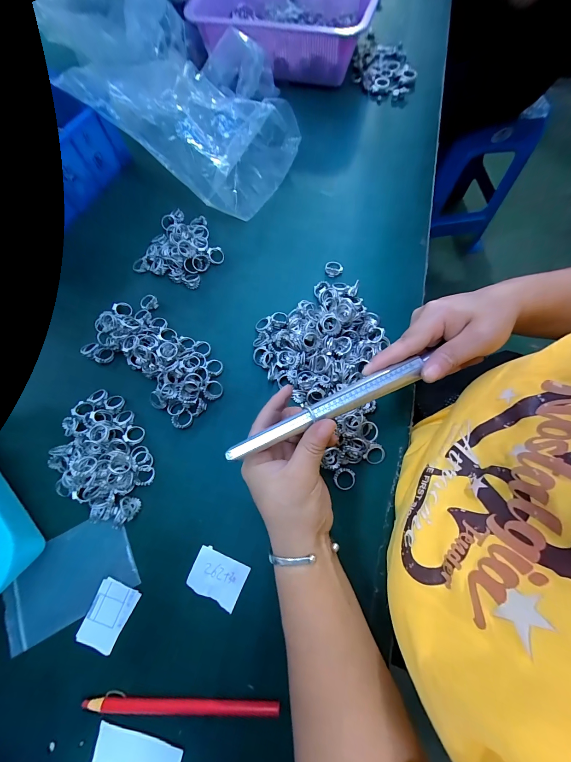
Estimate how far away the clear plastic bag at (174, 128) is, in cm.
41.2
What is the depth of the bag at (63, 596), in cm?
27.7
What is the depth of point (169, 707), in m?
0.23
